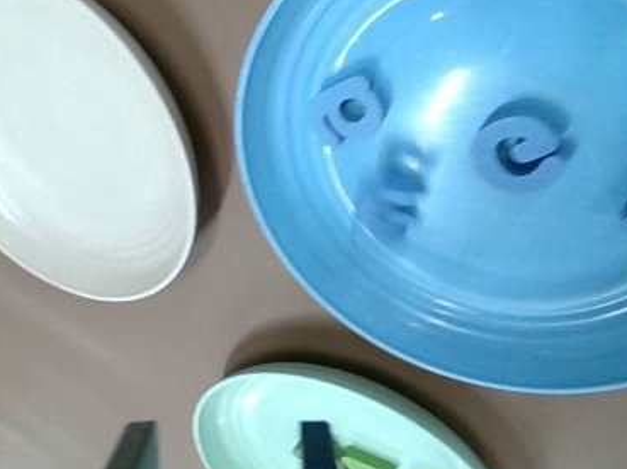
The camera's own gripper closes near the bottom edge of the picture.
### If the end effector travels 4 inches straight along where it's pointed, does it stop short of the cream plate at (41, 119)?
Yep

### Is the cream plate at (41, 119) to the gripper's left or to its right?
Pretty sure it's left.

